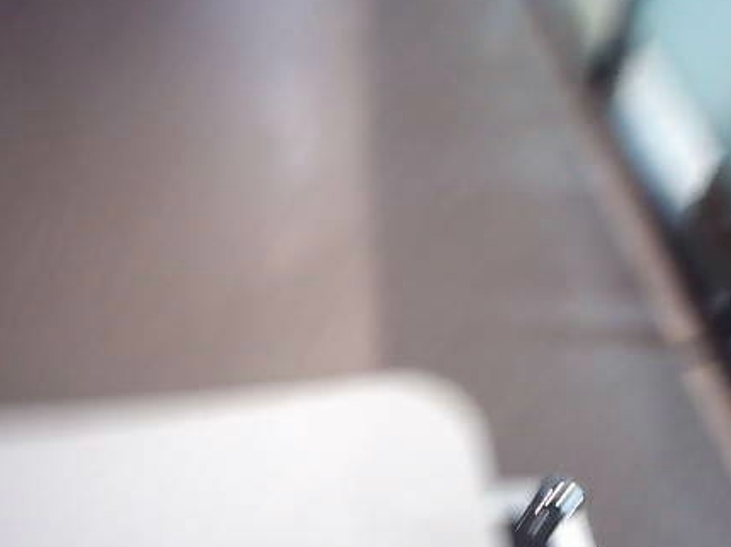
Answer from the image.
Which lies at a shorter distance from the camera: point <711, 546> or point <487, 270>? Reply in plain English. That's point <711, 546>.
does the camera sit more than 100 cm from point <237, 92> yes
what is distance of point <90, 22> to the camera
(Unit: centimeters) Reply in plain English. The depth is 235 cm.
